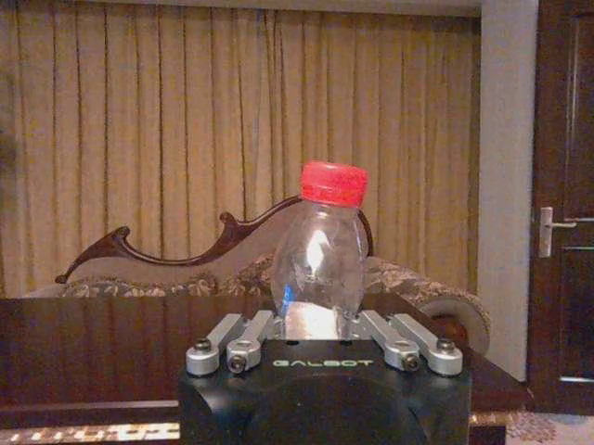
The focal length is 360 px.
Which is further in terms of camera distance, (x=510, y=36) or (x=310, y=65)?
(x=310, y=65)

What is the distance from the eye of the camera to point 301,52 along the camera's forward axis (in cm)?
251.2

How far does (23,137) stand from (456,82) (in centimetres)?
300.2

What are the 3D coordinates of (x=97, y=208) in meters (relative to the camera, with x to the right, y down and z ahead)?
(-1.322, -0.114, 2.446)

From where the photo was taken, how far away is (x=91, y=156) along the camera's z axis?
2417 mm

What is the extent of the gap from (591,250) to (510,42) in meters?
1.153

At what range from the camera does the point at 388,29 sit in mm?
2553

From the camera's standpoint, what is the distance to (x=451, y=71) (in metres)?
2.595

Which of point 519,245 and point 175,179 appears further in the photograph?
point 175,179

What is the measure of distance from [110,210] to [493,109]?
249.4 cm

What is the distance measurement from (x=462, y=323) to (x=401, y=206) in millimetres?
1519

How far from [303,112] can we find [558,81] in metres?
1.446

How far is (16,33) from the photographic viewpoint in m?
2.339

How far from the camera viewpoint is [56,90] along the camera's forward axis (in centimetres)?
237.7

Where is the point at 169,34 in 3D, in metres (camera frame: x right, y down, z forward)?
(-0.828, -1.279, 2.416)

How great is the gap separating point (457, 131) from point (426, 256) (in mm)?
936

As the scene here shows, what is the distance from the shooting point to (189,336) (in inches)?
23.29

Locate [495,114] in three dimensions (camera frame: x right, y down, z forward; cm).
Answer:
(115.9, -63.4, 206.1)

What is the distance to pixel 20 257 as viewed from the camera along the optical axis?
2.401 metres

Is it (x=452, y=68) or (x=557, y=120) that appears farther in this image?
(x=452, y=68)

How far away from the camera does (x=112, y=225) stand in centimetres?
245.9
